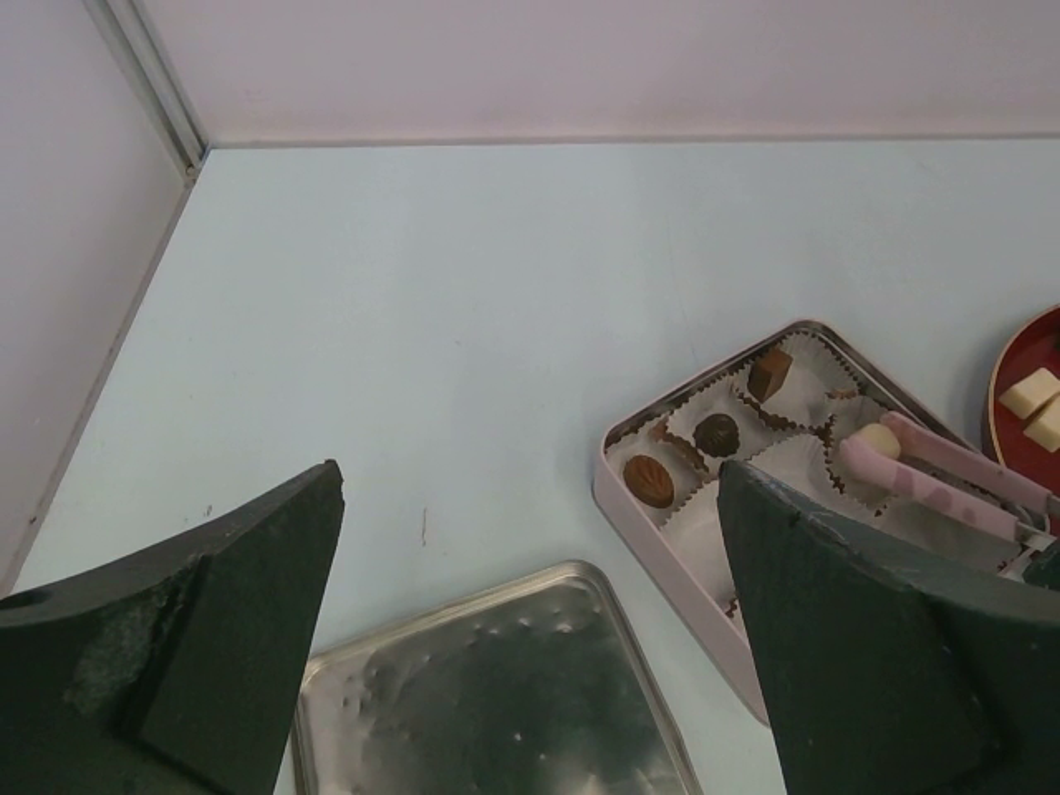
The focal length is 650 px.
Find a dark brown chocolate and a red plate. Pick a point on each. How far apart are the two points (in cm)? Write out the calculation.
Dark brown chocolate: pixel (716, 434), depth ~ 41.0 cm
Red plate: pixel (1032, 348), depth ~ 45.9 cm
Gap in the image plane ~ 24.9 cm
Depth gap = 45.9 - 41.0 = 4.9 cm
Straight-line distance = sqrt(gap in the image plane**2 + depth gap**2) = sqrt(24.9**2 + 4.9**2) = 25.4 cm
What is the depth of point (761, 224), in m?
0.546
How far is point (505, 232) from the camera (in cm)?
54.3
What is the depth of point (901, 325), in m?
0.482
